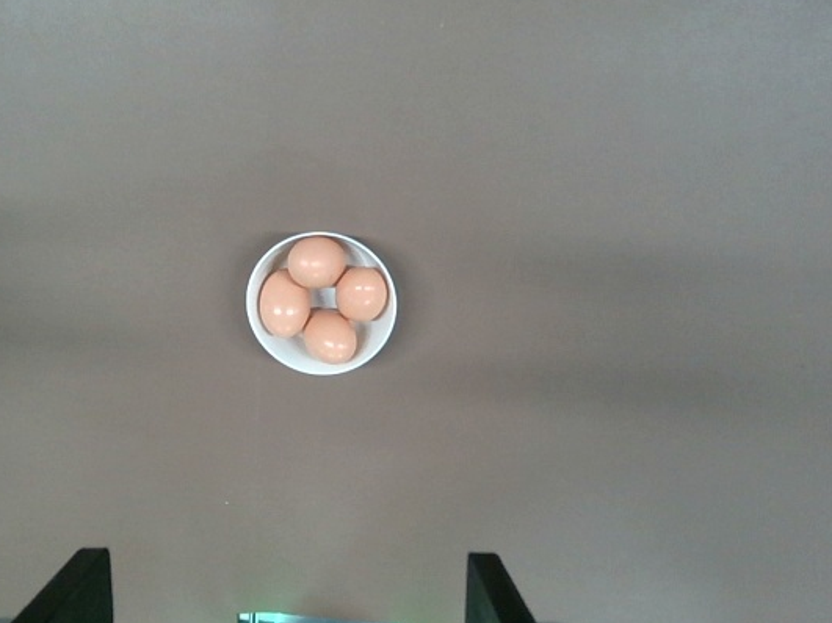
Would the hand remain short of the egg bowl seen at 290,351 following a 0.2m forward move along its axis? yes
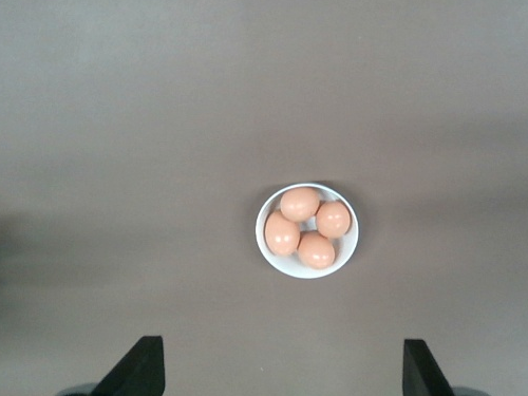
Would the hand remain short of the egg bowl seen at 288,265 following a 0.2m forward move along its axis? yes
